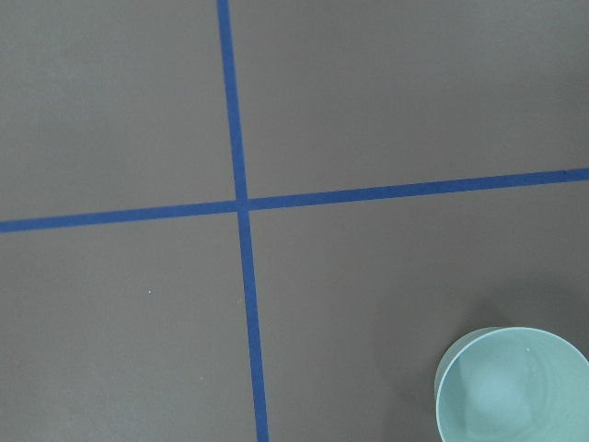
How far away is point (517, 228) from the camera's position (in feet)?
1.153

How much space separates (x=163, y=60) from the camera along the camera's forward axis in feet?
1.199

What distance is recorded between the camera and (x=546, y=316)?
1.152 ft

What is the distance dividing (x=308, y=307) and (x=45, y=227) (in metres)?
0.238

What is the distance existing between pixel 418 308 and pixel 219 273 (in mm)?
170

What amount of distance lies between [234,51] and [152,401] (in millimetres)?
307

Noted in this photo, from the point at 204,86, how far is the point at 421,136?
7.40 inches

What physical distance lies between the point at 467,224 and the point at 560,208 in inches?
3.01

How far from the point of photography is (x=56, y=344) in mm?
371

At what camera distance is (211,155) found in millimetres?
363

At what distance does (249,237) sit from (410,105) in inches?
6.85

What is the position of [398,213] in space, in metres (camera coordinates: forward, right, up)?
(0.356, 0.086, 0.008)

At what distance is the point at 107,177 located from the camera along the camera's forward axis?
368 mm

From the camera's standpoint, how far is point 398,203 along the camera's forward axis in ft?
1.168

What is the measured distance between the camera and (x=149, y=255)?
14.43 inches

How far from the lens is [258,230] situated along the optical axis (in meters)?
0.362

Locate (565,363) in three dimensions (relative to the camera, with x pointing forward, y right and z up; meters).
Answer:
(0.327, 0.208, -0.108)

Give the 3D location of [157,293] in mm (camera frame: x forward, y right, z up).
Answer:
(366, -117, -60)
